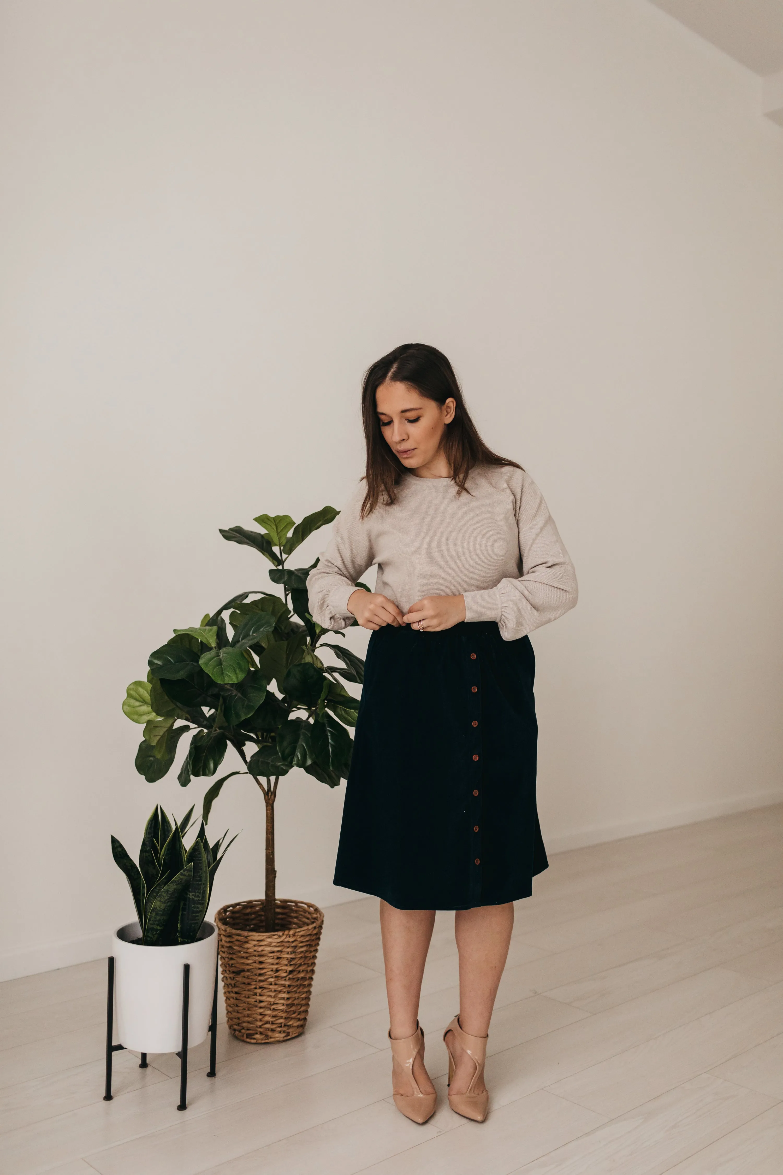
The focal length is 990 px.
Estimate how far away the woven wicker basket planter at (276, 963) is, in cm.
197.5
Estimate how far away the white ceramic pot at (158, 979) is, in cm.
173.4
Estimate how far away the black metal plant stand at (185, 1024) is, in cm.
173.7
